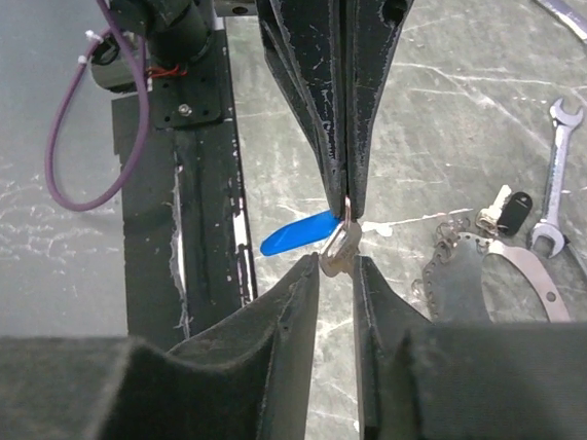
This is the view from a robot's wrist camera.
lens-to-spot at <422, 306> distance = 40.1 centimeters
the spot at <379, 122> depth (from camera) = 45.5 centimeters
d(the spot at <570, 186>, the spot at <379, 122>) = 20.1 centimeters
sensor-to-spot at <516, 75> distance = 44.8 centimeters
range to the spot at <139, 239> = 45.3 centimeters
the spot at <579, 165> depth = 41.3 centimeters
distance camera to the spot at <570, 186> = 40.8 centimeters
